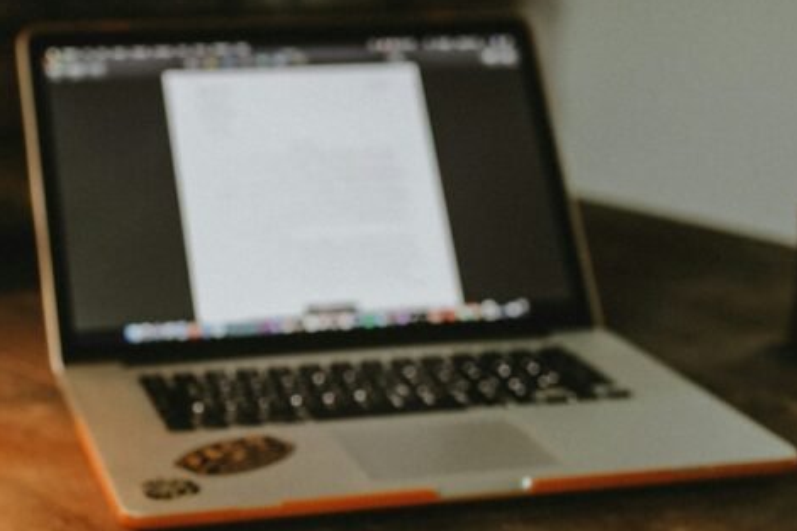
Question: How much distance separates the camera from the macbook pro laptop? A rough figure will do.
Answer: ~1.16 metres

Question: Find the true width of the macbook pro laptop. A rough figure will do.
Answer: ~0.31 metres

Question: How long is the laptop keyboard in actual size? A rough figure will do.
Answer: ~0.26 metres

